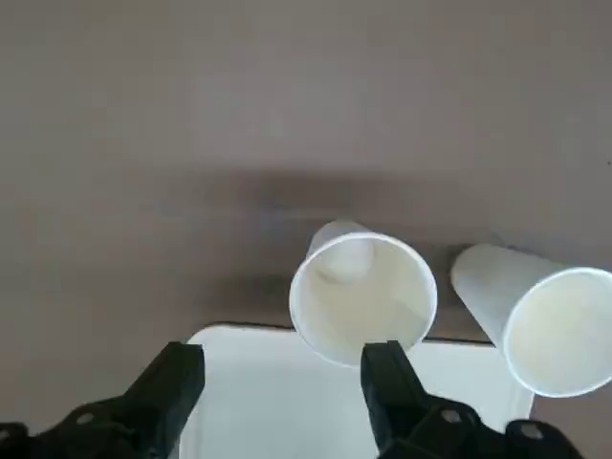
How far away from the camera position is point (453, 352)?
31.8 cm

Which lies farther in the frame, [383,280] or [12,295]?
[12,295]

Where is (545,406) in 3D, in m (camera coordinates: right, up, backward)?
(0.216, -0.159, -0.335)

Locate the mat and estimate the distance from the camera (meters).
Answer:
(278, 392), 0.320 meters

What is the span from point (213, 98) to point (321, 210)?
0.117m

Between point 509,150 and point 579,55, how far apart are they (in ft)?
0.273

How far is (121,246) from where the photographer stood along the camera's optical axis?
0.967 feet

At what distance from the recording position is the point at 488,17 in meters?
0.269

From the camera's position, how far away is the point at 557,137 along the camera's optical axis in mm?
288

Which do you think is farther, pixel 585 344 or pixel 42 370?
pixel 42 370

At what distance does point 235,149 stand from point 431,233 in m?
0.170

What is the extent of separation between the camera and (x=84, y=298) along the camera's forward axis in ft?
0.992

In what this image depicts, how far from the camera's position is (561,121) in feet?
0.937

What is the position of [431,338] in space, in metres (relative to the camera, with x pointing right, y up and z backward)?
(0.106, -0.091, -0.320)

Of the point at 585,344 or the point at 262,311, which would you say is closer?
the point at 585,344

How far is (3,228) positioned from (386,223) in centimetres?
30.3

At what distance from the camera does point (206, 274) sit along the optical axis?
302 millimetres

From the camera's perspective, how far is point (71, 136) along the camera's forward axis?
277 mm
